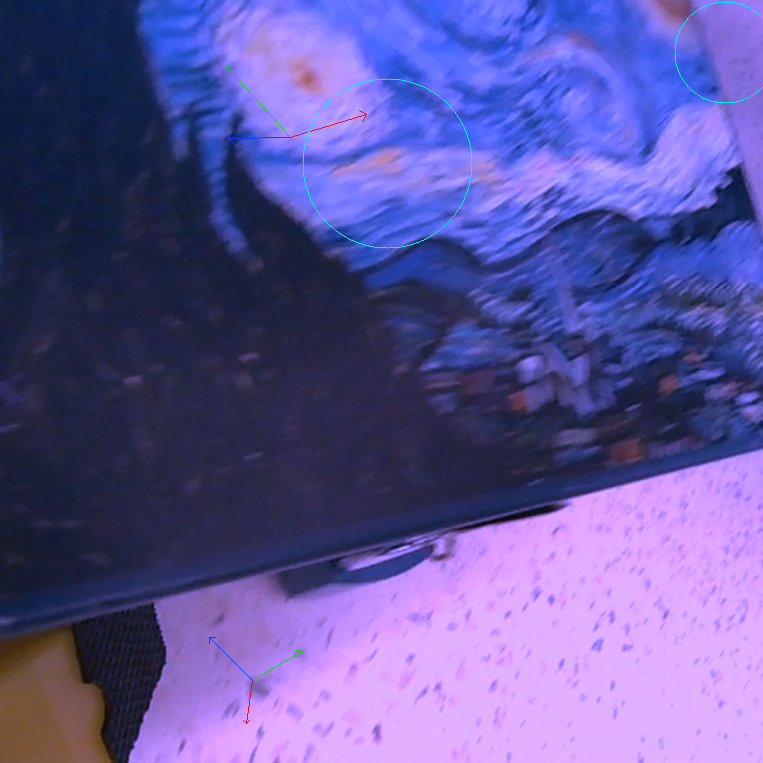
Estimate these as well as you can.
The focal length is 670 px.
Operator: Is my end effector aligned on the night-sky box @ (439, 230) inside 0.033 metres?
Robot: No.
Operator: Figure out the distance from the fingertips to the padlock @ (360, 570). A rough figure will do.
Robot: 0.06 metres.
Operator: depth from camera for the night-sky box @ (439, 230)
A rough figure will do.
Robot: 0.09 metres.
